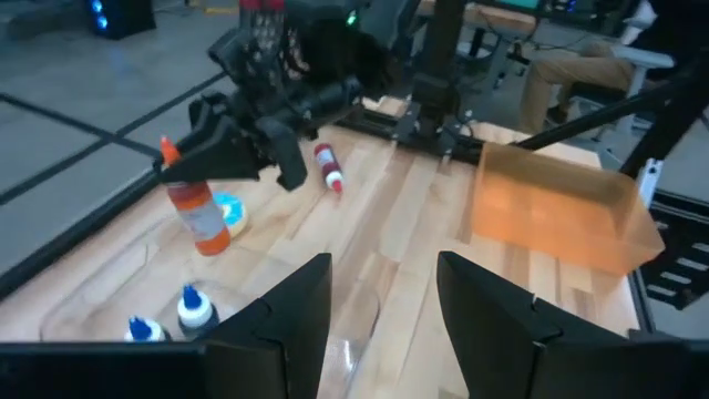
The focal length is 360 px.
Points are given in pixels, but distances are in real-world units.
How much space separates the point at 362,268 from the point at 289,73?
28.0 cm

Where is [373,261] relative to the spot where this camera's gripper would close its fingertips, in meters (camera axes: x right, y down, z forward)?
(0.014, 0.064, 0.405)

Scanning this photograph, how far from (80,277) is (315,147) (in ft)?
1.293

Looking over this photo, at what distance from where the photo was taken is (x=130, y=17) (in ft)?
10.582

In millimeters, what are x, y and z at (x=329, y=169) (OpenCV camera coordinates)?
(-46, -58, 610)

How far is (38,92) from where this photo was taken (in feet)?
7.926

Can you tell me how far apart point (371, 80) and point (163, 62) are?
10.610ft

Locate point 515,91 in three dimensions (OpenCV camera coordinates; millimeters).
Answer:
(1352, -952, 3040)

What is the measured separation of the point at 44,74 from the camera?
2.606 m

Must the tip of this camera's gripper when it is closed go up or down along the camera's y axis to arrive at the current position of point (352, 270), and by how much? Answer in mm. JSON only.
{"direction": "down", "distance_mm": 75}

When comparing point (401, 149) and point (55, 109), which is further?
point (55, 109)

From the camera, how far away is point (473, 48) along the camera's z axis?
124.77 inches

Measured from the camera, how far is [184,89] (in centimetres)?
266.7

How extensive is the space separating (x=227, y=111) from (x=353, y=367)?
0.990 ft

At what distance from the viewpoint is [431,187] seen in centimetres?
65.2

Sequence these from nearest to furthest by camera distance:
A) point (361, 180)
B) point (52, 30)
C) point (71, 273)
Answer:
1. point (71, 273)
2. point (361, 180)
3. point (52, 30)

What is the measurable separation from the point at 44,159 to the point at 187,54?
64.37 inches

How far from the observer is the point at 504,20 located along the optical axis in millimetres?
1690

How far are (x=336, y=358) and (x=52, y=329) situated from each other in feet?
1.040

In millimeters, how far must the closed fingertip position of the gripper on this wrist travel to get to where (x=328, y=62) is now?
272

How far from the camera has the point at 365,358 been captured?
407mm

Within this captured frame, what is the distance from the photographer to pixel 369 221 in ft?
1.883

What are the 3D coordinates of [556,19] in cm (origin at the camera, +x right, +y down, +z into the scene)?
(103.7, -95.4, 184.3)

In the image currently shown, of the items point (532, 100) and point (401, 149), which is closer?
point (401, 149)

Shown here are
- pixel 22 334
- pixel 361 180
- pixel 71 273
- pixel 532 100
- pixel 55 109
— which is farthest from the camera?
pixel 55 109

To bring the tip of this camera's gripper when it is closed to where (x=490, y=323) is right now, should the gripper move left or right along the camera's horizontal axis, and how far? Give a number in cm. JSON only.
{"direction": "right", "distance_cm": 1.8}

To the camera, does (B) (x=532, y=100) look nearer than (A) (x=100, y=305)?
No
